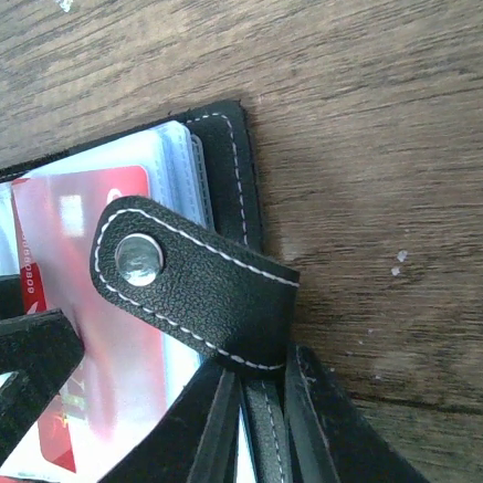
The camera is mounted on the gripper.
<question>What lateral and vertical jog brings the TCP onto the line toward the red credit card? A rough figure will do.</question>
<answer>Left 5 cm, down 3 cm</answer>
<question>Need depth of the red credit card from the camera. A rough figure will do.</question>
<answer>12 cm</answer>
